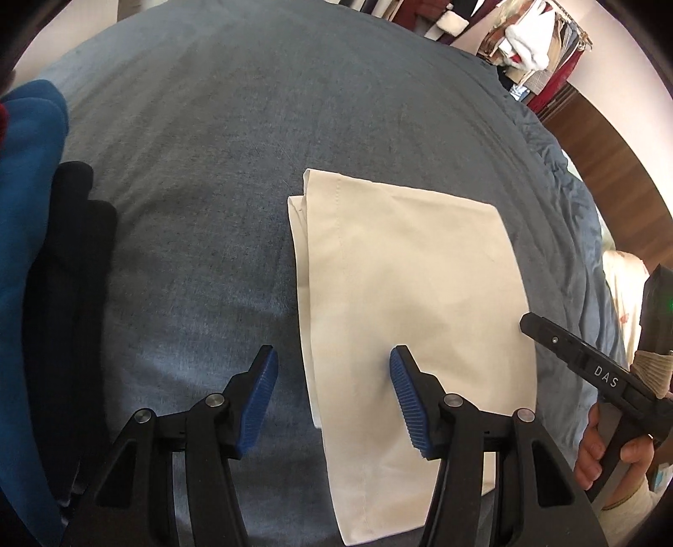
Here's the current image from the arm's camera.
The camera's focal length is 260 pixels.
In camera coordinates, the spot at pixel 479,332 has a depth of 15.4 cm.
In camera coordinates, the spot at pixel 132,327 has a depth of 10.7 cm.
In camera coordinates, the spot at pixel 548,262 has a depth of 28.0 cm.
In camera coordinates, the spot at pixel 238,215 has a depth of 14.7 cm.
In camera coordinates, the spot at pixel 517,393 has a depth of 15.4 cm.
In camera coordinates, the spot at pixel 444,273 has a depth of 15.7 cm.
